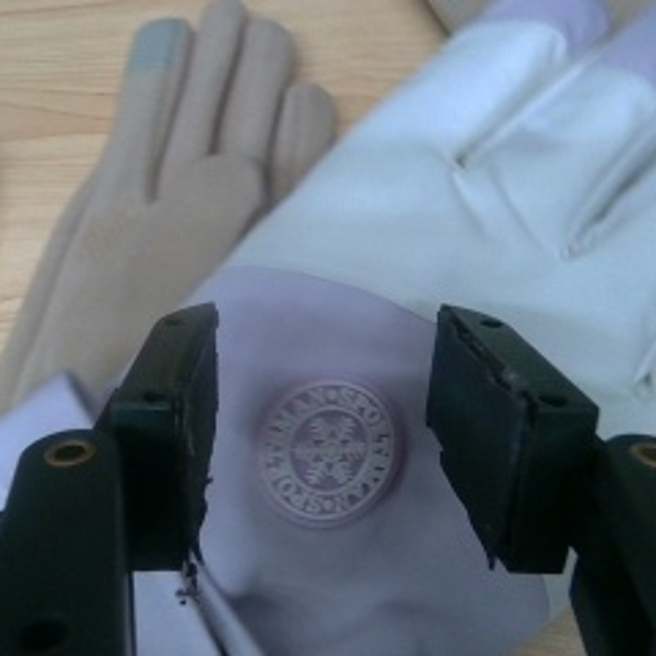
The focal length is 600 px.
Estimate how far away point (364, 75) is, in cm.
19.2
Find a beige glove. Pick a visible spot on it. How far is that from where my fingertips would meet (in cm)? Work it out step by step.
Where the fingertips would meet: pixel (313, 362), depth ≈ 11.2 cm
Beige glove: pixel (225, 129), depth ≈ 18.0 cm
Forward = object depth - fingertip depth = 18.0 - 11.2 = 6.8 cm
Right of the fingertips ≈ -2.1 cm
Down from the fingertips ≈ -6.6 cm
Distance = sqrt(forward^2 + right^2 + down^2) = sqrt(6.8^2 + (-2.1)^2 + (-6.6)^2) = 9.7 cm
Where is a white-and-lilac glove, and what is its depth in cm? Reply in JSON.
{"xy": [548, 192], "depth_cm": 12.3}
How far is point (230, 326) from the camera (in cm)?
12.3
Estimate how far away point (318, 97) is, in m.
0.184
